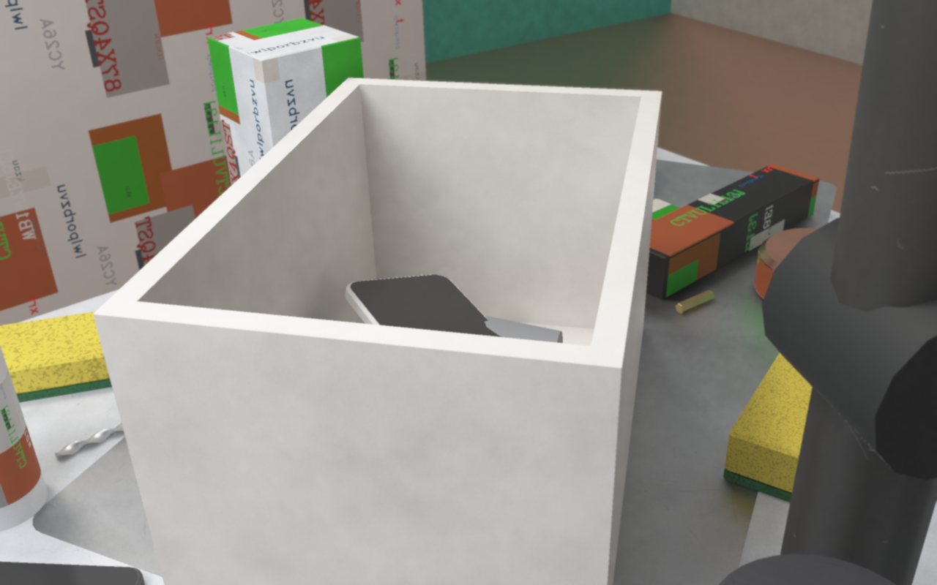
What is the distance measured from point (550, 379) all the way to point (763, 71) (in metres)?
4.23

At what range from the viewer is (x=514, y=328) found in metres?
0.54

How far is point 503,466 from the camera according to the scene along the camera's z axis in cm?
35.4

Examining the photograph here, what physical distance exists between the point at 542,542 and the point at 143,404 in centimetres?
16.8

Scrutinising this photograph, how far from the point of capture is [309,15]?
3.670 ft

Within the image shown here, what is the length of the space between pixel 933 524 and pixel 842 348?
24.8cm

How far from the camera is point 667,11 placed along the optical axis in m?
5.17

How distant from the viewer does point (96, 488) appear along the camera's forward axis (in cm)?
52.9

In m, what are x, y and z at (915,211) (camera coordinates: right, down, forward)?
(0.128, -0.023, 0.271)

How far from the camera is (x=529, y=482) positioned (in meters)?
0.35

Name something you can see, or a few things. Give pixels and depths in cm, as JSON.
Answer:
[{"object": "box", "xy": [725, 226], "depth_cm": 71.5}]

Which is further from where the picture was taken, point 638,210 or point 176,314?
point 638,210

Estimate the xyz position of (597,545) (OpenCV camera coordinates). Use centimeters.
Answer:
(5.0, 9.7, 36.3)

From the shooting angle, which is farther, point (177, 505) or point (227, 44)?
point (227, 44)

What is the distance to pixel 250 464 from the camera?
38.2 centimetres

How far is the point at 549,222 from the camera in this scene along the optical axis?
2.036 ft

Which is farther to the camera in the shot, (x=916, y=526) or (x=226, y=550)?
(x=226, y=550)

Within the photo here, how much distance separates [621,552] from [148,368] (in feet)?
0.82
